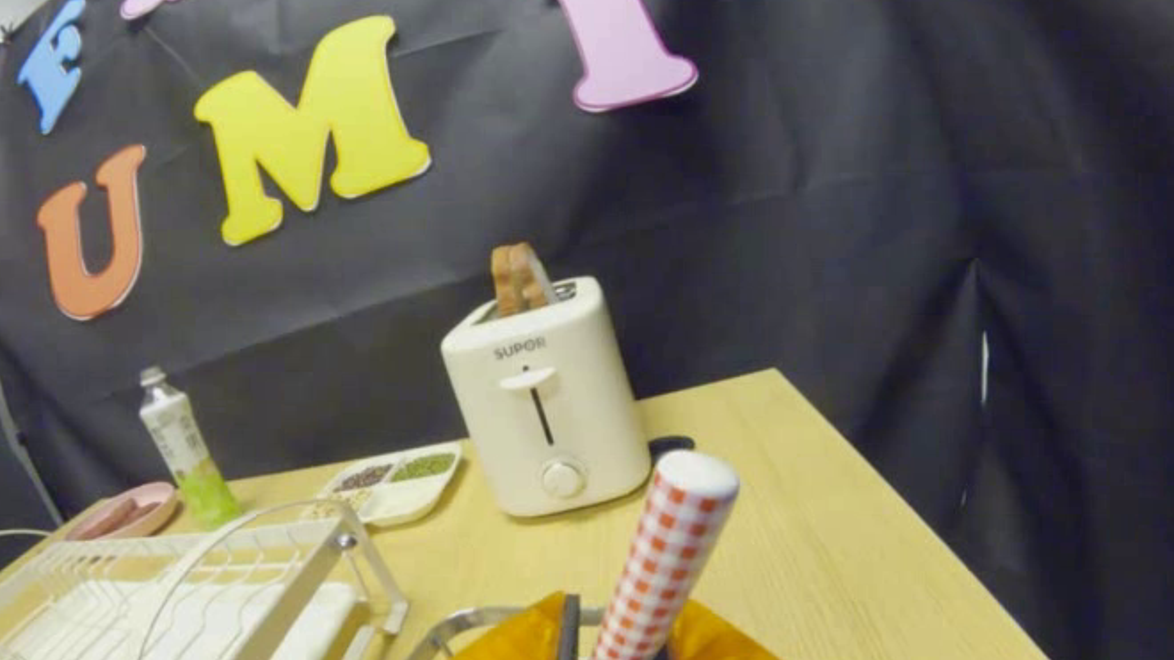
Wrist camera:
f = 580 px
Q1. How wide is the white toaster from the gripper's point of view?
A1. 4.7 inches.

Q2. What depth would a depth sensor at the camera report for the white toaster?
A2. 14.6 inches.

